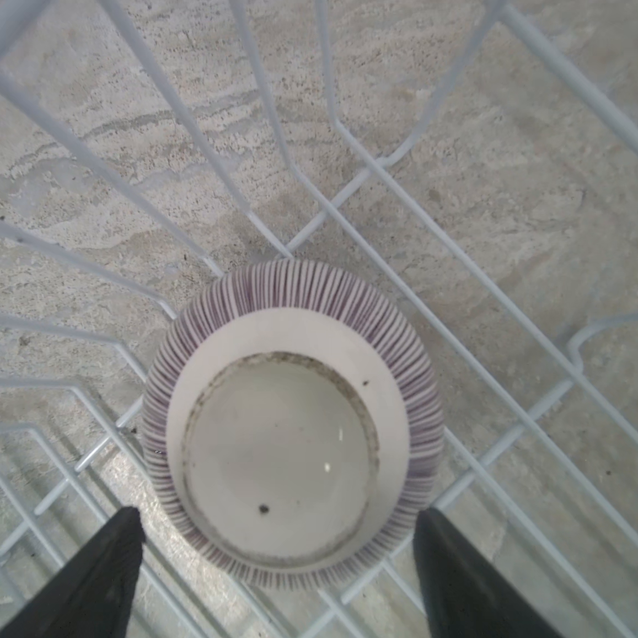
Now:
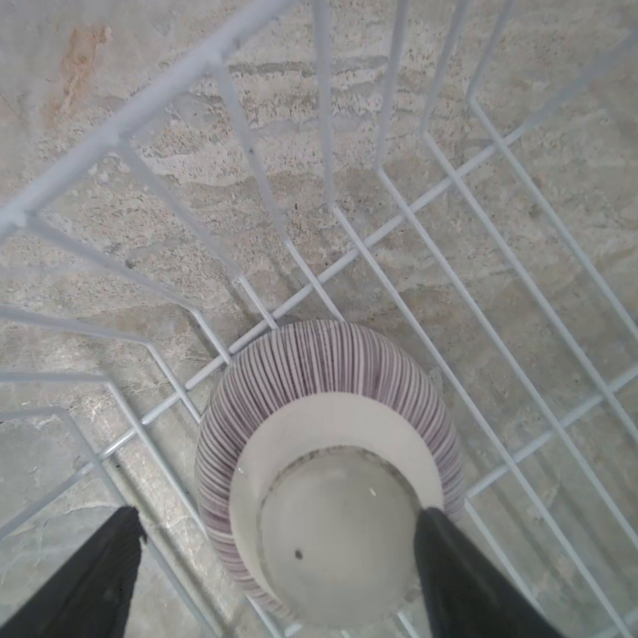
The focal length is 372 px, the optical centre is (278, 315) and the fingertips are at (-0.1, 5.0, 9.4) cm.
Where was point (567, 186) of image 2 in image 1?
[468, 194]
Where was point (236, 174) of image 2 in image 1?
[121, 233]
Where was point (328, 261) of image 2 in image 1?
[225, 309]
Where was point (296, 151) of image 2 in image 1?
[179, 201]
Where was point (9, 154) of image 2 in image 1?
out of view
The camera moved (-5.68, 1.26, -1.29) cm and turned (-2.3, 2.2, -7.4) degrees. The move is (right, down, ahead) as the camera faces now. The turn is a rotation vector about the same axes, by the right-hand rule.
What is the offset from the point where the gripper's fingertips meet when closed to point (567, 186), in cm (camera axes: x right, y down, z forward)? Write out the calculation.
In image 1: (468, 194)
Lens distortion: small
Without the rotation = (468, 194) rotated by (2.3, -2.2, 7.4) degrees = (467, 204)
Shift in x = 467 - 567 = -100 px
Pixels from centre = 467 - 278 = 189 px
Depth = (focal length * move right - pixels from centre * move ahead) / shift = (372 * (-5.68) - 189 * (-1.29)) / (-100) = (-2112.96 - (-243.81)) / (-100) = -1869.15 / (-100) = 18.7 cm
Right of the camera ~ 14.6 cm
Down from the camera ~ -6.2 cm
From the fingertips = (right, down, depth) - fingertips = (14.6, -6.2, 18.7) - (-0.1, 5.0, 9.4) = (14.7, -11.2, 9.3) cm
Between the fingers? no
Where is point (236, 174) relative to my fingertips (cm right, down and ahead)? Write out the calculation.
In image 1: (121, 233)
Lens distortion: small
Without the rotation = (121, 233) rotated by (2.3, -2.2, 7.4) degrees = (115, 195)
Shift in x = 115 - 236 = -121 px
Pixels from centre = 115 - 278 = -163 px
Depth = (focal length * move right - pixels from centre * move ahead) / shift = (372 * (-5.68) - (-163) * (-1.29)) / (-121) = (-2112.96 - 210.27) / (-121) = -2323.23 / (-121) = 19.2 cm
Right of the camera ~ -2.2 cm
Down from the camera ~ -6.9 cm
From the fingertips = (right, down, depth) - fingertips = (-2.2, -6.9, 19.2) - (-0.1, 5.0, 9.4) = (-2.1, -11.9, 9.8) cm
Between the fingers? no
